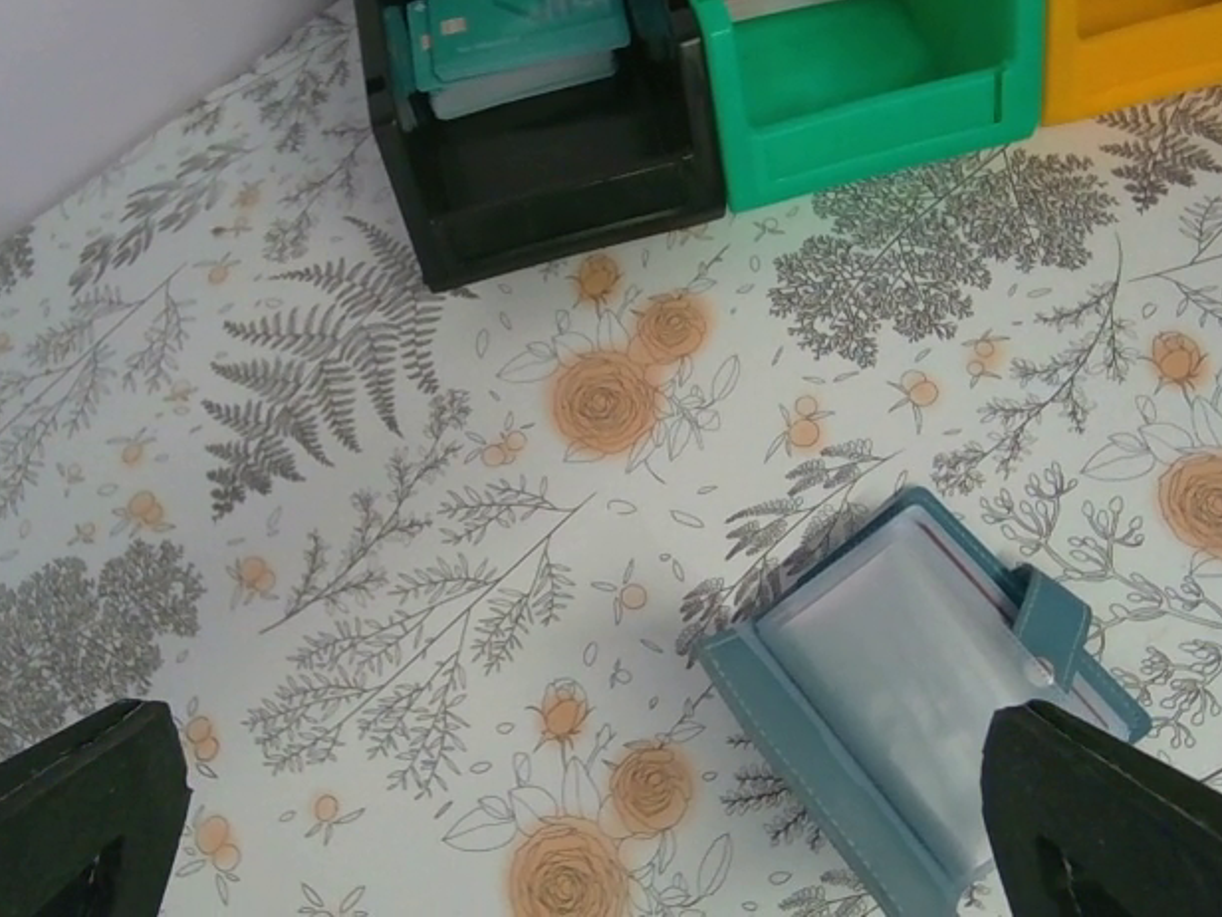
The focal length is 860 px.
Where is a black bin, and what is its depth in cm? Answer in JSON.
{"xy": [504, 207], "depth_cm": 32.5}
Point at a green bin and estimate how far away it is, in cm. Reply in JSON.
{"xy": [919, 98], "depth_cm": 31.6}
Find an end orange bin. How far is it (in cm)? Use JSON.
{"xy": [1163, 28], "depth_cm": 31.1}
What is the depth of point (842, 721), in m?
0.276
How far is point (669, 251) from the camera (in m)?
0.359
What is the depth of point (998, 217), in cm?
34.4
